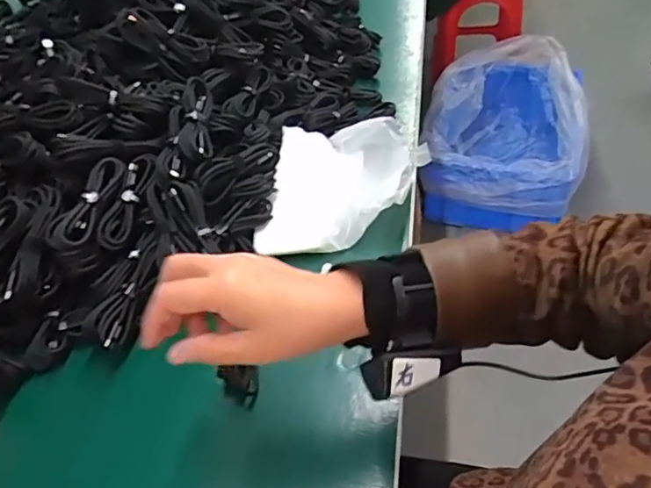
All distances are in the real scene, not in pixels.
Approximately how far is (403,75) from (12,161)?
0.540 meters

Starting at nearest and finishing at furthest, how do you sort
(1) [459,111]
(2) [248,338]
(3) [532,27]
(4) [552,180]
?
(2) [248,338], (4) [552,180], (1) [459,111], (3) [532,27]

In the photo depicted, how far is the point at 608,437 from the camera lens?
0.847 feet

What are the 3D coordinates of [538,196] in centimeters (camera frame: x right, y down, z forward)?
(56.3, -12.7, 142.9)

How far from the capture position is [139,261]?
1.789ft

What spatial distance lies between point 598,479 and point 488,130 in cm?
183.8

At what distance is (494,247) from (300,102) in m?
0.421

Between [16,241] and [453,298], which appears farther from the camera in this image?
[16,241]

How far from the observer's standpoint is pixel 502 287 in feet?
1.221

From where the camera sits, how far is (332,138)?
2.252ft

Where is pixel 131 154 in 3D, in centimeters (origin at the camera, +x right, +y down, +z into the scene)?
(-19.9, -9.3, 57.8)

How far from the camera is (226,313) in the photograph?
1.135 ft

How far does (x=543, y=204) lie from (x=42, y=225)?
126.6 centimetres

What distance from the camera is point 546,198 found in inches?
56.61

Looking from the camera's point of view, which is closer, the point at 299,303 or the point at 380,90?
the point at 299,303

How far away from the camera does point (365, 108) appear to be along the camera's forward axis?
764 millimetres

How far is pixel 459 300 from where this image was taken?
1.214ft

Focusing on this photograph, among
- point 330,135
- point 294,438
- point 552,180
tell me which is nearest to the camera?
point 294,438

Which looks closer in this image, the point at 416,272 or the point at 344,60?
the point at 416,272

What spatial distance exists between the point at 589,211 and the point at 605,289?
6.124 ft

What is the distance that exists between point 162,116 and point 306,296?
340 mm

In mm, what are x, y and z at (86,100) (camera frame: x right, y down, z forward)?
(-247, -149, 585)

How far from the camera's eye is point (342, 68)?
81.9 cm
